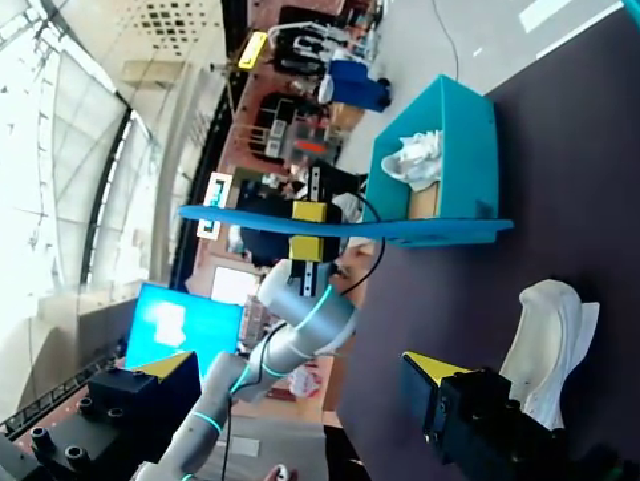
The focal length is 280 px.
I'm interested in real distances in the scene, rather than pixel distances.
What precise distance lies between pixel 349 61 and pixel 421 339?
3.650 metres

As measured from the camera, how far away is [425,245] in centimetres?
64.0

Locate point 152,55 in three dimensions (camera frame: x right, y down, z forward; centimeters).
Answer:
(-366.1, -428.9, 443.9)

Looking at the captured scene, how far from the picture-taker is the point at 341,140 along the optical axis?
17.322 ft

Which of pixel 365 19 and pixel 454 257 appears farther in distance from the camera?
pixel 365 19

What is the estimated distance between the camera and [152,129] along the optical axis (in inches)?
207.66

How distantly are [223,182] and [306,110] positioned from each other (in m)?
2.684

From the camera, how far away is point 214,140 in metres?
6.618

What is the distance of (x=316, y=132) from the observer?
5402 mm

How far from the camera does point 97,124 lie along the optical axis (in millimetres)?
3922

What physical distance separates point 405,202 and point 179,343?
1369mm

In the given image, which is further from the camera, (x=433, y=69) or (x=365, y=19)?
(x=365, y=19)

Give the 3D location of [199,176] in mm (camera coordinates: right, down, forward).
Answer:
(-3038, -1682, 6560)

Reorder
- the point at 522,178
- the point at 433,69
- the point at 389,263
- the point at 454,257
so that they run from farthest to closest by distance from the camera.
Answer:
the point at 433,69, the point at 389,263, the point at 454,257, the point at 522,178

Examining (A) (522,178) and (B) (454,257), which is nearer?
(A) (522,178)

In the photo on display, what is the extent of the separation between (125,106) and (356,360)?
666.1 centimetres

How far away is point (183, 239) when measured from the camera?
639.2 centimetres

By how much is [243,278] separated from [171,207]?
8.183 feet

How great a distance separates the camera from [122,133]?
4713mm

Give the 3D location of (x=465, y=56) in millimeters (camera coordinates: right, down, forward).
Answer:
(1198, -1493, 1676)

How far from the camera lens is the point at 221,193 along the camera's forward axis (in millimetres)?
6591

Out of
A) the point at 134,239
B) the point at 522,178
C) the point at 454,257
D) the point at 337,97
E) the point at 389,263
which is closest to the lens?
the point at 522,178

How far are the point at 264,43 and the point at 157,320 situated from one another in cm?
590.0
